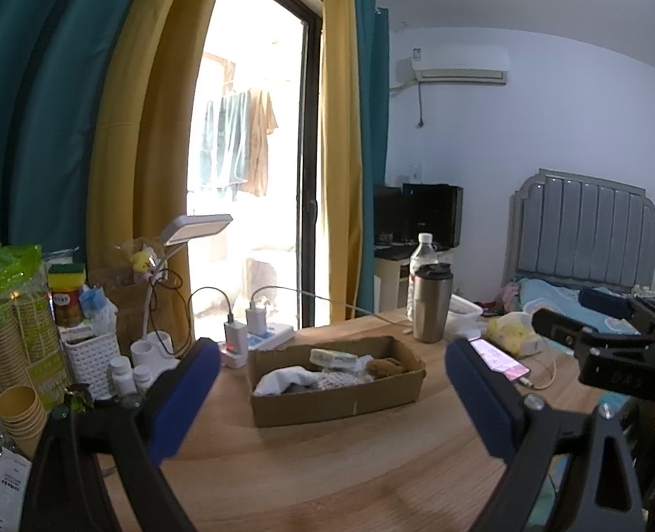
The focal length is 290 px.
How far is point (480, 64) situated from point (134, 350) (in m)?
2.654

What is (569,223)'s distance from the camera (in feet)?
5.409

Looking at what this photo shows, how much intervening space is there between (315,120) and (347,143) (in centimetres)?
31.4

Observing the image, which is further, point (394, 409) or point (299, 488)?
point (394, 409)

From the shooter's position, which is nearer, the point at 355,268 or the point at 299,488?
the point at 299,488

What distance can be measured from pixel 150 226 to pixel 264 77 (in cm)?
156.8

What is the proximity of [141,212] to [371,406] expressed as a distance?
62.4 cm

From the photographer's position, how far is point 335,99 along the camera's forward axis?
3.603ft

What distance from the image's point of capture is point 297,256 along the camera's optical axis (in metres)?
1.515

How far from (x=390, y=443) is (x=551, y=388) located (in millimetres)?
328

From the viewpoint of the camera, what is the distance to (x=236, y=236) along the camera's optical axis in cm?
186.4

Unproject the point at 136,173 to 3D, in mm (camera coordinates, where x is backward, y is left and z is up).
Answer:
(-550, 446, 214)

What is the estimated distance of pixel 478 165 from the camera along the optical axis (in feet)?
6.492

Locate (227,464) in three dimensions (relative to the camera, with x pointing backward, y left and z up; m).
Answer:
(-0.289, 0.126, -0.250)

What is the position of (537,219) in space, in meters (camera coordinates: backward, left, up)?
(-1.791, -1.605, 0.346)

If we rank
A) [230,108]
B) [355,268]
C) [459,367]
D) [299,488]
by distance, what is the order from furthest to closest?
[230,108] > [355,268] > [299,488] > [459,367]

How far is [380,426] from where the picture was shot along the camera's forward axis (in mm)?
373

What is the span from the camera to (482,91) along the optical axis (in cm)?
180.9

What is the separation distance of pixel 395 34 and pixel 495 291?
2.445 meters

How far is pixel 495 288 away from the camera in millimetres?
2104

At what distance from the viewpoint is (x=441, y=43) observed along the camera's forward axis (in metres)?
1.827

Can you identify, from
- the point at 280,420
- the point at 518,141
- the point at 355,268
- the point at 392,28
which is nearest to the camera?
the point at 280,420
